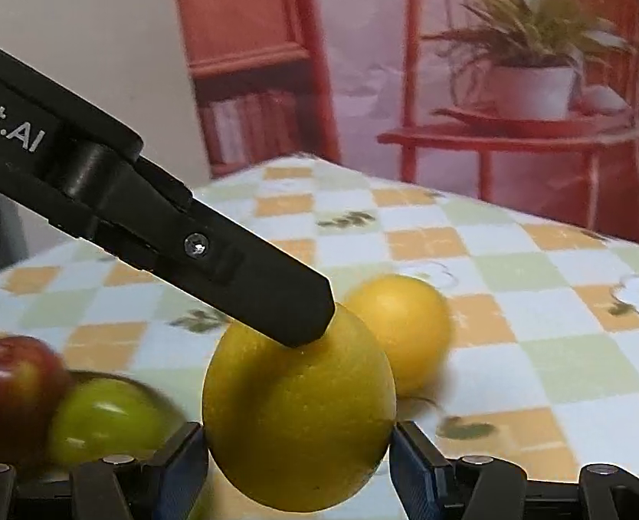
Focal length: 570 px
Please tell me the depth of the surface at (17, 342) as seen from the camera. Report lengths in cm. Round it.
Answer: ~23 cm
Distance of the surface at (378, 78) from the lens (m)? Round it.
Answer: ~0.82 m
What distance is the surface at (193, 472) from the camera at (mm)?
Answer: ~117 mm
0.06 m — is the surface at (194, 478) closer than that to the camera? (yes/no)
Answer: no
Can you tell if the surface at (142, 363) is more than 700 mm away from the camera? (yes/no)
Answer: no
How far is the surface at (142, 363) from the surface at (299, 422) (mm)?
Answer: ~220 mm
